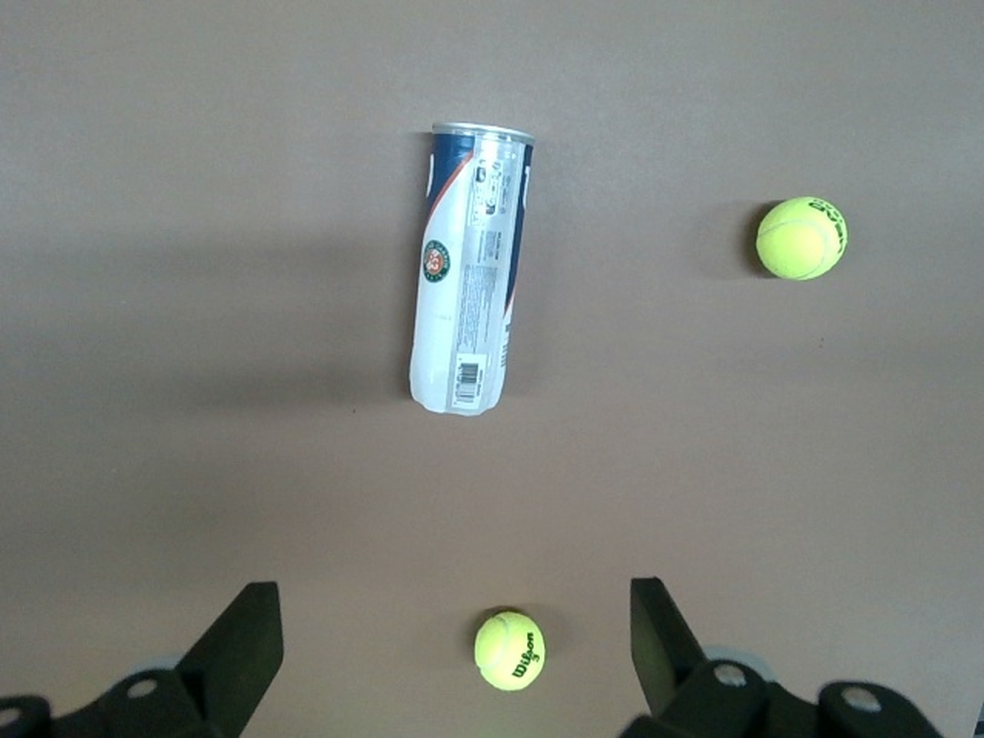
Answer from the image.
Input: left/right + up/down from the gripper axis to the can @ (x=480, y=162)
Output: 3 mm to the right, 173 mm up.
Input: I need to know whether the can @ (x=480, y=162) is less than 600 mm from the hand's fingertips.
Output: Yes.
